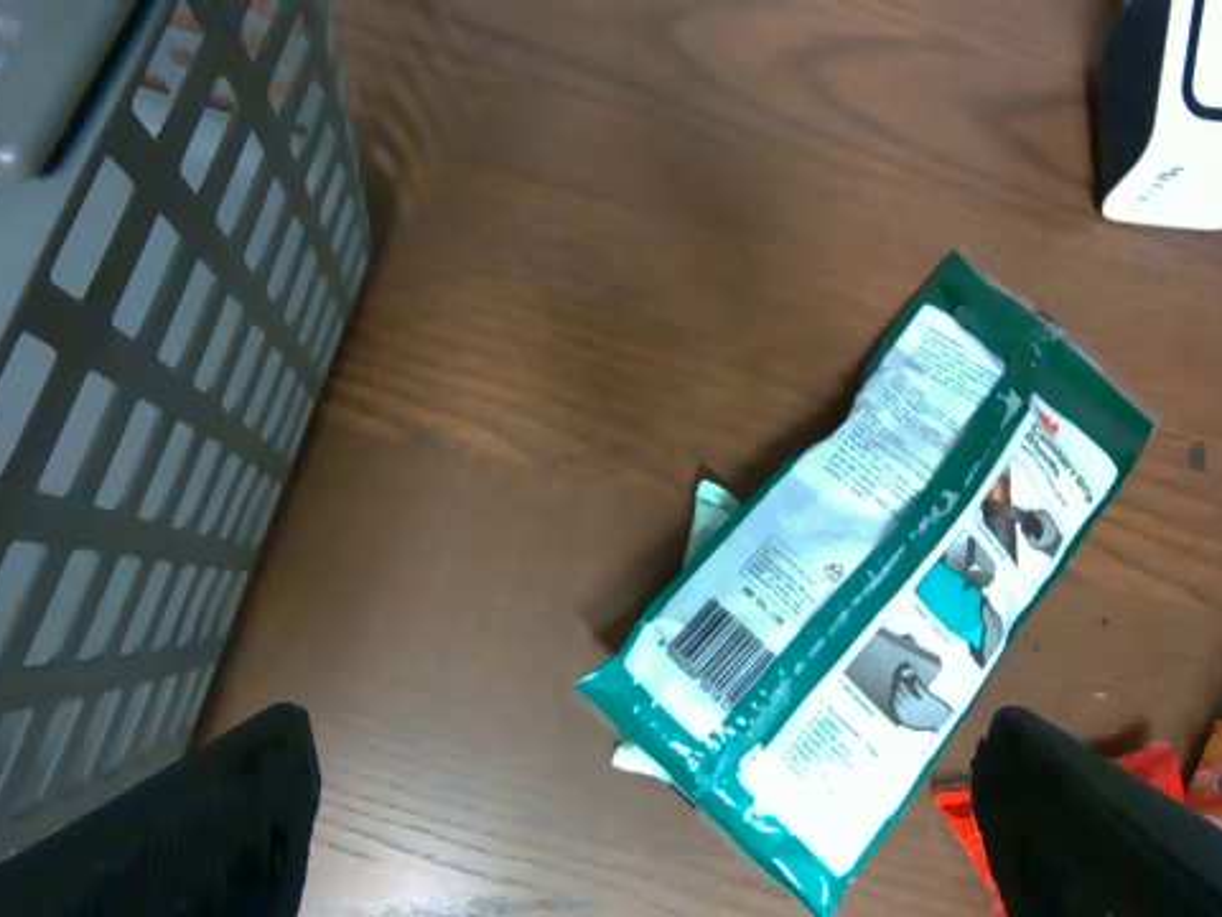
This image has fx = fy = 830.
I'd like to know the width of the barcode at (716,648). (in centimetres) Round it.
4 centimetres
